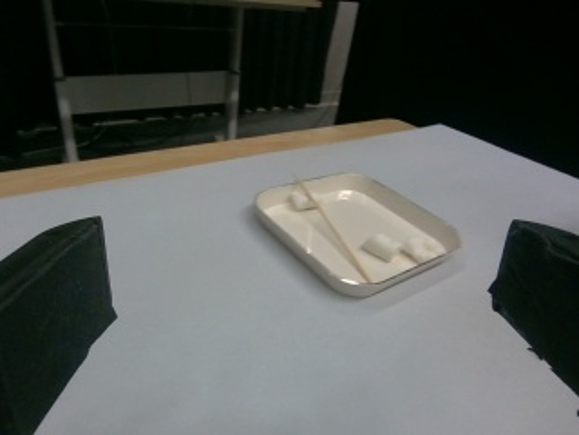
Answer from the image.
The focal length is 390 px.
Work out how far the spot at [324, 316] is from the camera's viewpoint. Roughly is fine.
28 centimeters
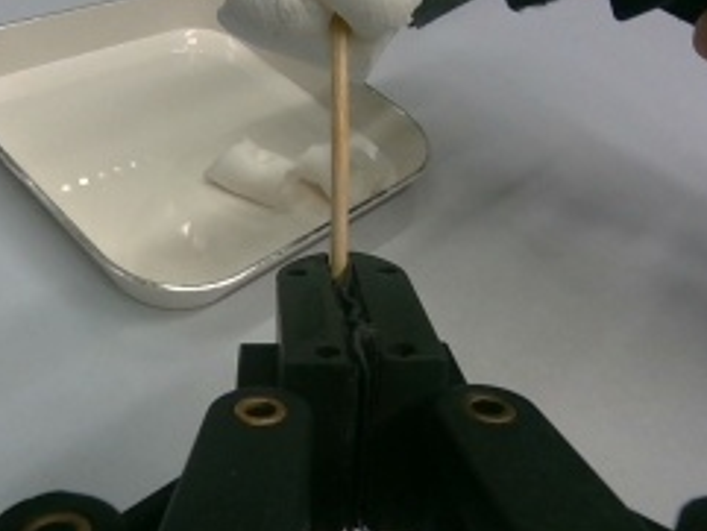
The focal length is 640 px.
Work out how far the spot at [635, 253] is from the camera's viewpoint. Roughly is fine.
29 centimeters
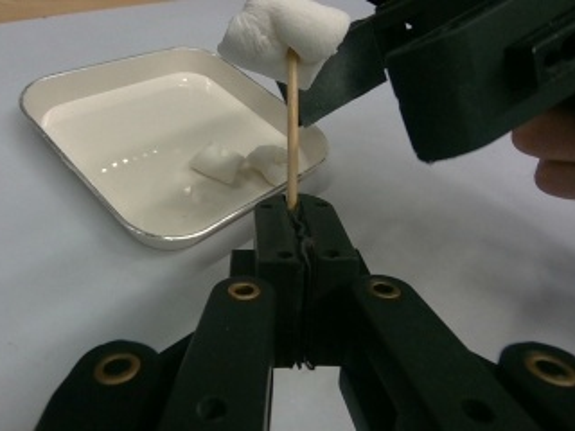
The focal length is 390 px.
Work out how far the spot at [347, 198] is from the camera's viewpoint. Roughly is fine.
26 centimeters
